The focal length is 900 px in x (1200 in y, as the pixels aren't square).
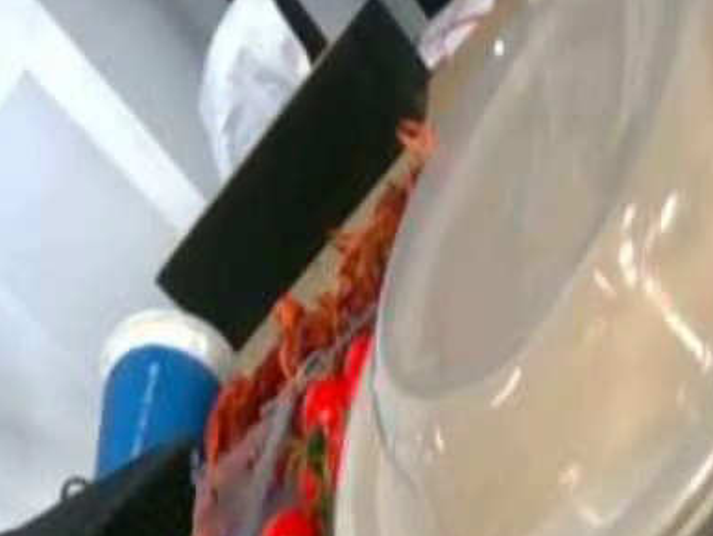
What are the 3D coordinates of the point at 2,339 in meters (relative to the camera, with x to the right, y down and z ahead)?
(-0.353, 0.058, 0.967)

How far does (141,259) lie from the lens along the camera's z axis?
2.809 ft

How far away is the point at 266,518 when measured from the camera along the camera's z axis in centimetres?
38.1

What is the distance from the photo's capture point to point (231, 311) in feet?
2.513

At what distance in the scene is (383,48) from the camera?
722 millimetres

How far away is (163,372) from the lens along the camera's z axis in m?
0.561

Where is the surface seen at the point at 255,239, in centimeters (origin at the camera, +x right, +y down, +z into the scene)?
(-7.7, -1.5, 74.3)

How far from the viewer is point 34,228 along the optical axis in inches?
33.98

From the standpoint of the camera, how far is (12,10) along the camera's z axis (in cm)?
83.9

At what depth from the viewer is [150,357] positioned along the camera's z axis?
56.5 centimetres

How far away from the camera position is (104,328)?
89.0cm

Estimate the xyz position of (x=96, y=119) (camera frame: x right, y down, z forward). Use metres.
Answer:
(-0.222, -0.094, 0.841)

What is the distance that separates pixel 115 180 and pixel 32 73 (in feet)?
0.331
